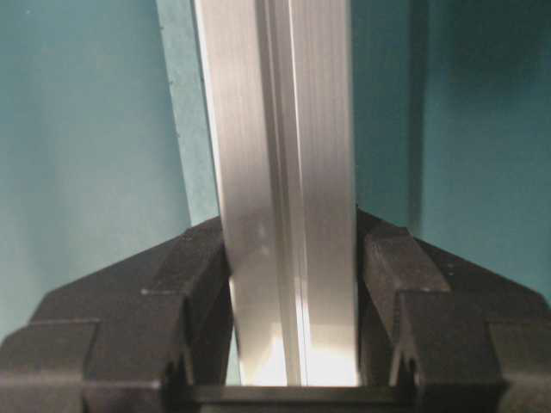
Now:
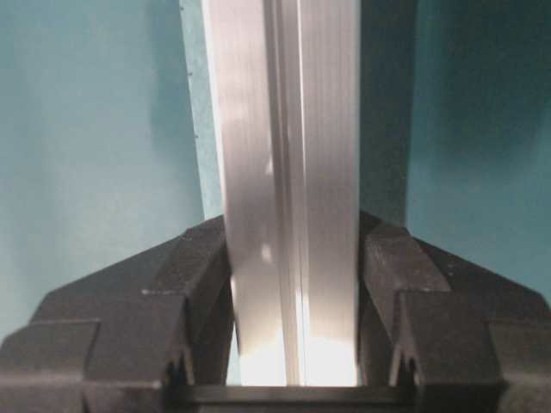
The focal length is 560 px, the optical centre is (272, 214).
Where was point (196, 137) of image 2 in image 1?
[179, 137]
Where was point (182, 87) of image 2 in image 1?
[165, 93]
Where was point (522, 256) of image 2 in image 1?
[460, 231]
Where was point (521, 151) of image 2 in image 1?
[452, 140]
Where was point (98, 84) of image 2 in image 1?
[95, 93]
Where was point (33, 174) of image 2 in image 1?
[42, 170]
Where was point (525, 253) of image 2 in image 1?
[463, 228]
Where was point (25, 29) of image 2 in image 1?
[33, 49]
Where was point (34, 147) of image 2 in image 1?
[43, 147]
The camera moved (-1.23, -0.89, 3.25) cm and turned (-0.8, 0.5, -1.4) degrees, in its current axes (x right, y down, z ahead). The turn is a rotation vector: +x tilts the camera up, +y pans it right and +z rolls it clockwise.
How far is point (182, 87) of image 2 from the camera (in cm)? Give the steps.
Match in image 1: (165, 93)
Lens distortion: small
With the camera's turn undone = (165, 93) rotated by (0.8, -0.5, 1.4) degrees = (163, 82)
Disparity in x = 163 − 182 = -19 px
Pixels from centre = 163 − 272 = -109 px
Depth = (focal length × move right − pixels from centre × move ahead) ÷ disparity = (560 × (-1.23) − (-109) × 3.25) ÷ (-19) = (-688.8 − (-354.25)) ÷ (-19) = -334.55 ÷ (-19) = 17.6 cm
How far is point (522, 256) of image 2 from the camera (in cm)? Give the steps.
Match in image 1: (460, 231)
Lens distortion: small
With the camera's turn undone = (460, 231) rotated by (0.8, -0.5, 1.4) degrees = (454, 228)
Disparity in x = 454 − 522 = -68 px
Pixels from centre = 454 − 272 = 182 px
Depth = (focal length × move right − pixels from centre × move ahead) ÷ disparity = (560 × (-1.23) − 182 × 3.25) ÷ (-68) = (-688.8 − 591.5) ÷ (-68) = -1280.3 ÷ (-68) = 18.8 cm
